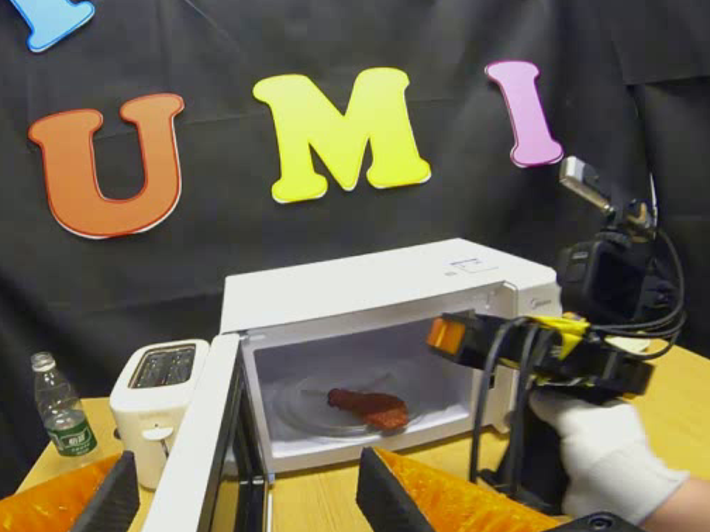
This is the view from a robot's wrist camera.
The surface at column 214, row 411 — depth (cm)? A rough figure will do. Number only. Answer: 27
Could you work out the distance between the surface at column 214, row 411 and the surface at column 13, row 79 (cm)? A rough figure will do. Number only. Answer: 82
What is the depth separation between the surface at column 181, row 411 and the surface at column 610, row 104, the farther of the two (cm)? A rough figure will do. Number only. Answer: 59
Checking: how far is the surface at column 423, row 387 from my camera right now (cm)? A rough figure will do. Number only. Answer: 61
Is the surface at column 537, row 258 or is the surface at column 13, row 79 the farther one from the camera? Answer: surface at column 537, row 258
